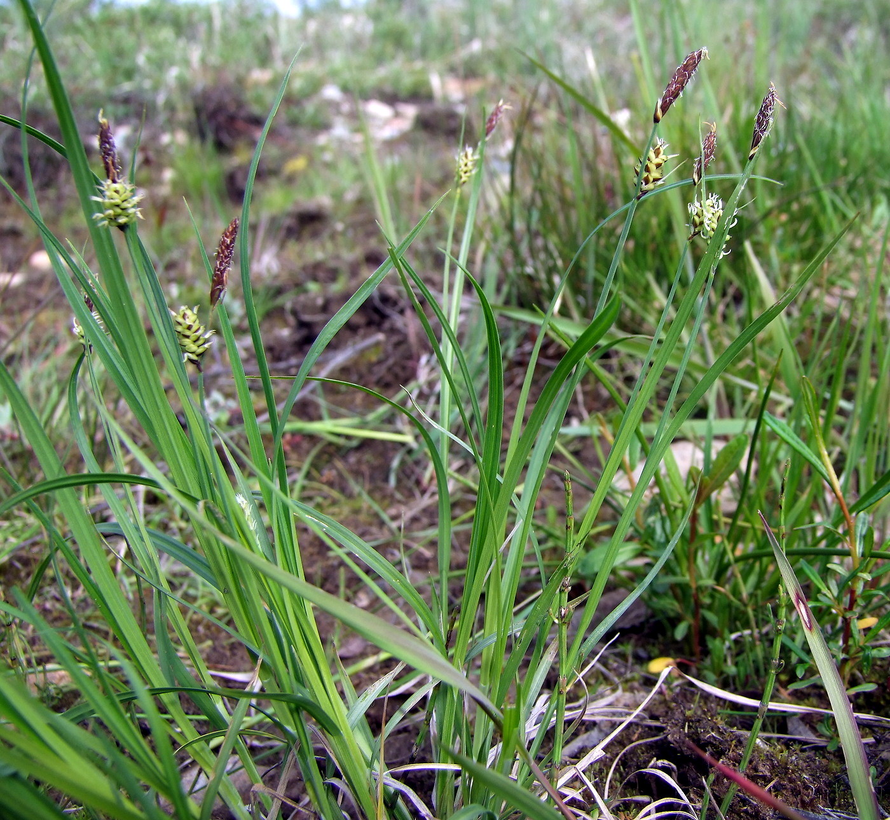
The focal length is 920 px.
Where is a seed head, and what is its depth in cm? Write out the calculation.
Pixel: (222, 263)
Opposite edges: (213, 307), (236, 216)
Apparent span = sqrt((236 - 213)**2 + (307 - 216)**2) = 94 px
Real span ~ 1.6 cm
Distance = focal length * real span / apparent span = 920 * 1.6 / 94 = 15.7 cm
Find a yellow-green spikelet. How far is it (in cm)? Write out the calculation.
Pixel: (191, 334)
Opposite edges: (182, 305), (200, 368)
Apparent span = sqrt((200 - 182)**2 + (368 - 305)**2) = 66 px
Real span ~ 1.2 cm
Distance = focal length * real span / apparent span = 920 * 1.2 / 66 = 16.7 cm
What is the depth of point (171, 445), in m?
0.176
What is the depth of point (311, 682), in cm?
17.9
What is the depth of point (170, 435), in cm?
17.5
